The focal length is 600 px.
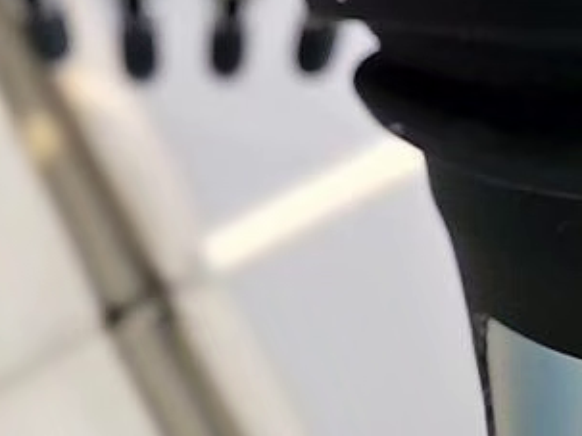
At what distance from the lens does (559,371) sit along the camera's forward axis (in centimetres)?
8.1

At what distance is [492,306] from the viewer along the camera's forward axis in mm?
83

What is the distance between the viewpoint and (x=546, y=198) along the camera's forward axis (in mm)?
70

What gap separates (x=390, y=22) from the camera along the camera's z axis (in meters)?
0.065

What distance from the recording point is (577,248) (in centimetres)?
7.2

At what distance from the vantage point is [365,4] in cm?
6.6
